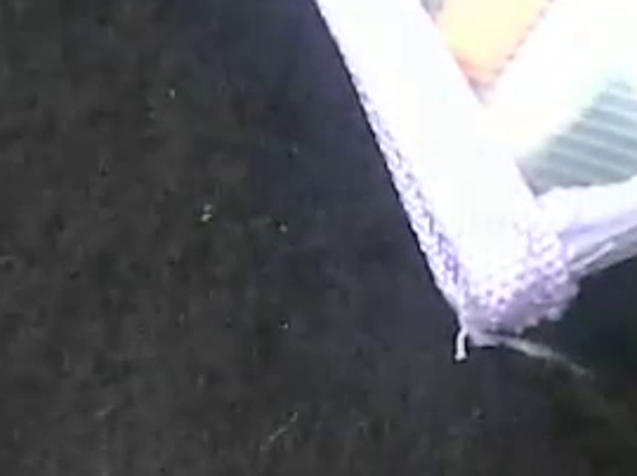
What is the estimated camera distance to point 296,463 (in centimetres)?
14.5

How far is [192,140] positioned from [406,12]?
0.120 feet

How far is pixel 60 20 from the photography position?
163mm

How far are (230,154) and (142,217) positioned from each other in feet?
0.050

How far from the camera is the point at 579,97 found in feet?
0.496

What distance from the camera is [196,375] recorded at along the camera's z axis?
0.149 m

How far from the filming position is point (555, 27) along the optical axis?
0.154m

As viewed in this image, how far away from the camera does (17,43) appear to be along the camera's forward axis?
0.162m

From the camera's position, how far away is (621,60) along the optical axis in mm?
152

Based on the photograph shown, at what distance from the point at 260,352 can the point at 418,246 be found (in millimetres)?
27

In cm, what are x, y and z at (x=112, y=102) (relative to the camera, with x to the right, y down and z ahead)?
(-3.0, -1.9, 15.9)

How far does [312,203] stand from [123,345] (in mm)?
33

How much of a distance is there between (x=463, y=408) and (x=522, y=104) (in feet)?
0.143

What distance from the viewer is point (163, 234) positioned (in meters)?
0.154

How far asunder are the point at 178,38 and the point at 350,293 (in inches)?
1.78

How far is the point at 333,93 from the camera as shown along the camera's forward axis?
157mm

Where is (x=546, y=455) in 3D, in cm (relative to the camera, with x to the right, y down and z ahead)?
(3.1, 3.0, 14.2)

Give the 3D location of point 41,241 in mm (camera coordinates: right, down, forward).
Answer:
(-39, 1, 155)
